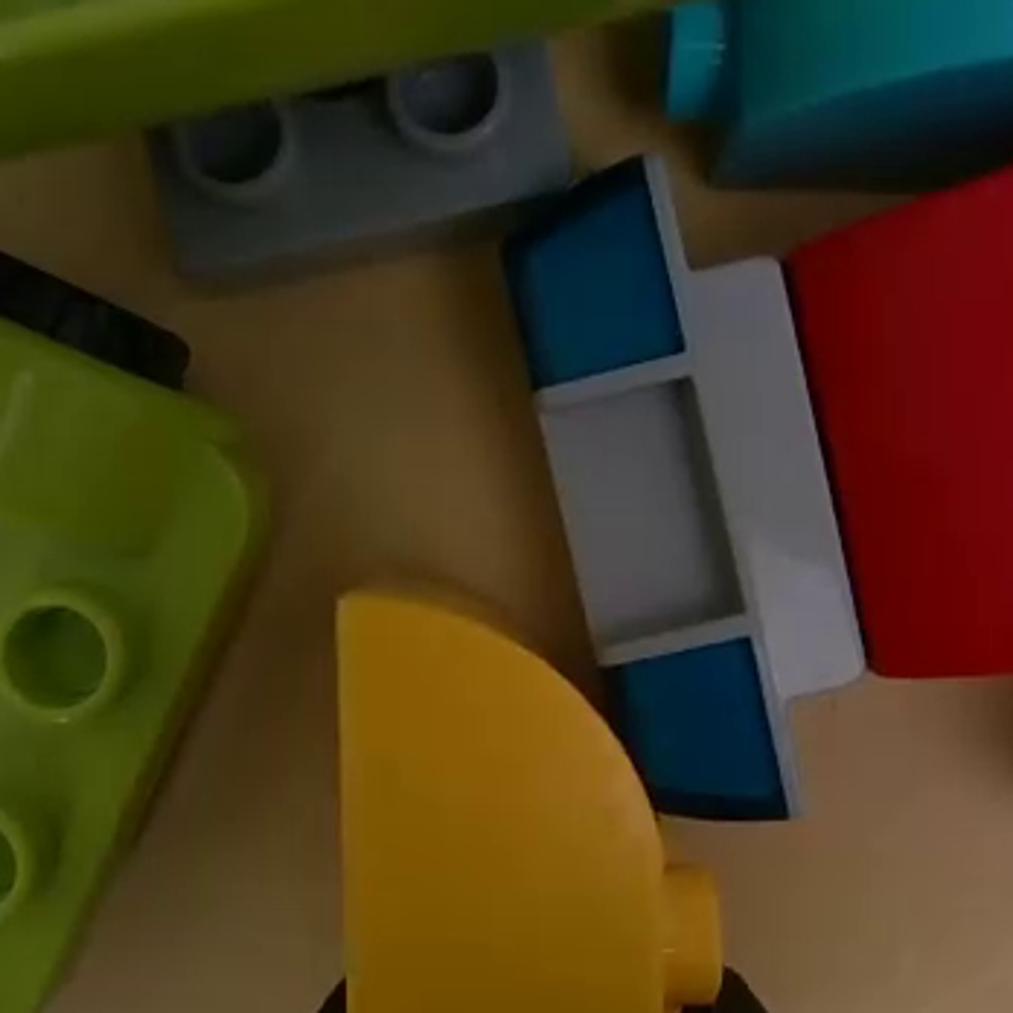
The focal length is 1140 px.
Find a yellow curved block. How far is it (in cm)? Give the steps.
Pixel: (528, 944)
Opposite edges: (347, 955), (716, 944)
Apparent size = √((716 − 347)² + (955 − 944)²) = 369 px
Actual size ≈ 2.3 cm
Distance = focal length × actual size / apparent size = 1140 × 2.3 / 369 = 7.1 cm
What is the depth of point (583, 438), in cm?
8.5
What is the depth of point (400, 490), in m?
0.098
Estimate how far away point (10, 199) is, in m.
0.096
